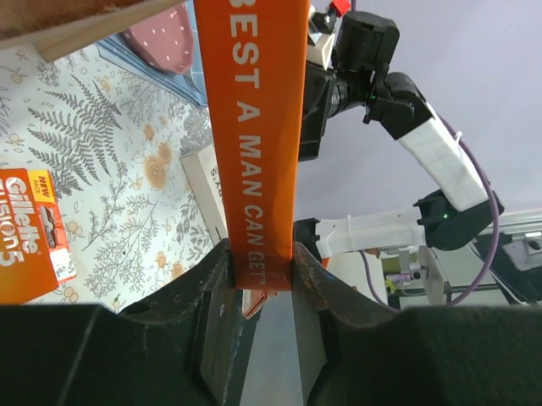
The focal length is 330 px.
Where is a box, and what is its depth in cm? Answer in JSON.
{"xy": [200, 165], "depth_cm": 50.6}
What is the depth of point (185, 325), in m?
0.06
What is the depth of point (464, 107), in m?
0.73
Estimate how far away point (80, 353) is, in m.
0.03
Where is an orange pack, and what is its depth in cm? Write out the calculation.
Pixel: (36, 264)
Edges: (37, 170), (37, 296)
Span in the image = 296 − 170 = 126 px
True span ≈ 10.3 cm
Distance = focal length × true span / span in the image = 330 × 10.3 / 126 = 27.0 cm
